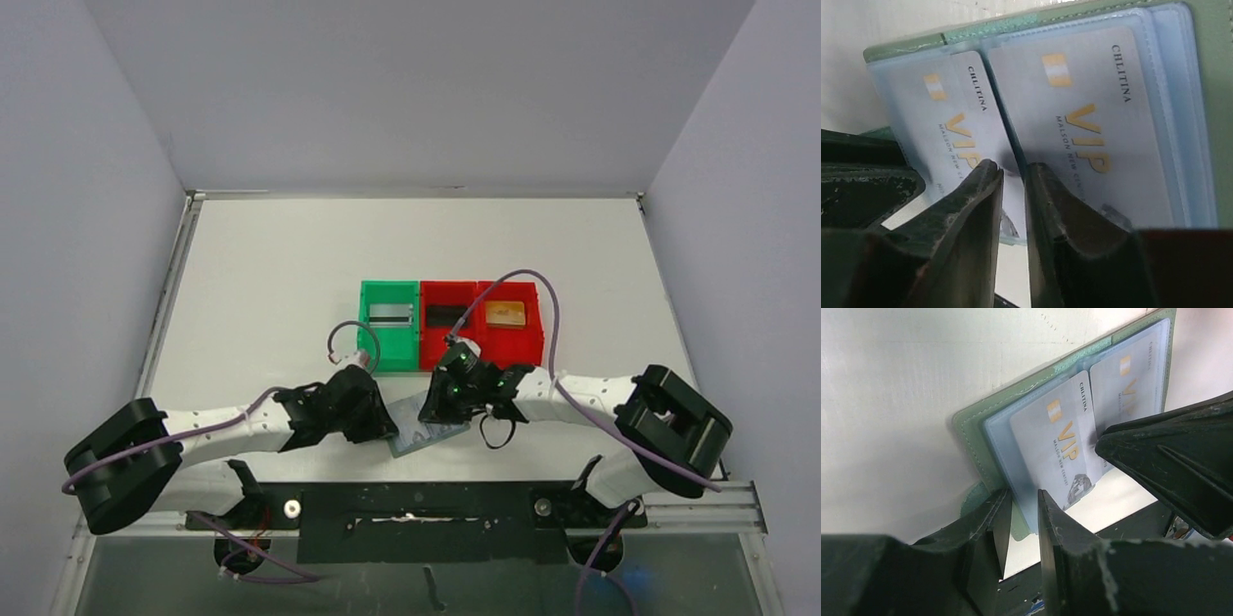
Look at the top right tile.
What left-right shift would put the TCP in line with the flat grey-green bifold card holder seen at column 1225, row 104 (millimetres)? -> Right by 62 mm.
